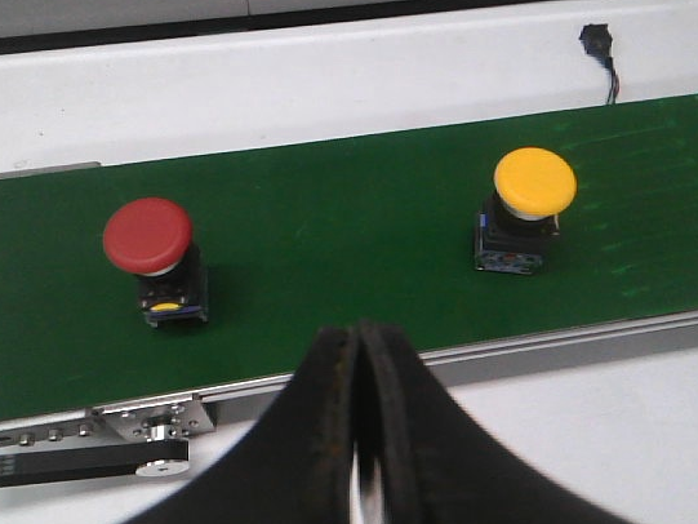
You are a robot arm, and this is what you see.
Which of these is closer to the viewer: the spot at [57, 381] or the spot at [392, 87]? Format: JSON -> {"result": "spot at [57, 381]"}
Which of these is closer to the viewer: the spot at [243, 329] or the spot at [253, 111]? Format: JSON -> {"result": "spot at [243, 329]"}
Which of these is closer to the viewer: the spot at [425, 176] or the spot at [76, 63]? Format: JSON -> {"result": "spot at [425, 176]"}
